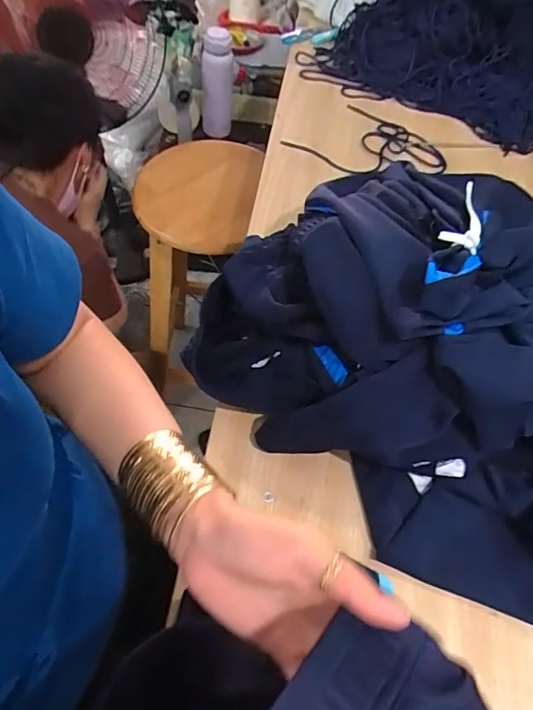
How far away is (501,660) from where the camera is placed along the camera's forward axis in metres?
0.40

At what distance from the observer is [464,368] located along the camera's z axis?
1.293ft

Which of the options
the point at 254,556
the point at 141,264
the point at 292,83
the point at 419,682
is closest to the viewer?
the point at 419,682

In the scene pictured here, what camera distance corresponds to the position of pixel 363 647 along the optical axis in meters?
0.21

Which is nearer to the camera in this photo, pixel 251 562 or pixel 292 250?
pixel 251 562

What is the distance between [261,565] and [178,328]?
4.407 ft

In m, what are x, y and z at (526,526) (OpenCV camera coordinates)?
(0.242, 0.160, 0.438)

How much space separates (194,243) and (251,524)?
60.0 cm

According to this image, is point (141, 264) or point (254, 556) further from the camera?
point (141, 264)

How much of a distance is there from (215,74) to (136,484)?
1.28m

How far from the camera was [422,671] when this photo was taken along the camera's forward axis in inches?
8.28

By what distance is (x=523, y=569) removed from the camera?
433 mm

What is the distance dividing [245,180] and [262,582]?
85.0 centimetres

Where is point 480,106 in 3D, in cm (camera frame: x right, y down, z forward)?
(37.0, -43.0, 81.5)

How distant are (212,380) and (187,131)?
1025 mm

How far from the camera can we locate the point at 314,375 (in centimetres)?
45.8

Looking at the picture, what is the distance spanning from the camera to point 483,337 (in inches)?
16.67

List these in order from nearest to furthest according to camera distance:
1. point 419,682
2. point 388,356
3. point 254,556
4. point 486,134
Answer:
point 419,682 < point 254,556 < point 388,356 < point 486,134

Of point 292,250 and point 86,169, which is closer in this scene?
point 292,250

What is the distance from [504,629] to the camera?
41.4cm

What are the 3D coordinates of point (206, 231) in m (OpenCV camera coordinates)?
(-0.097, -0.199, 0.760)

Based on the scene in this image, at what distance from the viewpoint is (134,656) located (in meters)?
0.36

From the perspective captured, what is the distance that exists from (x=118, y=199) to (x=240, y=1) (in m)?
0.71
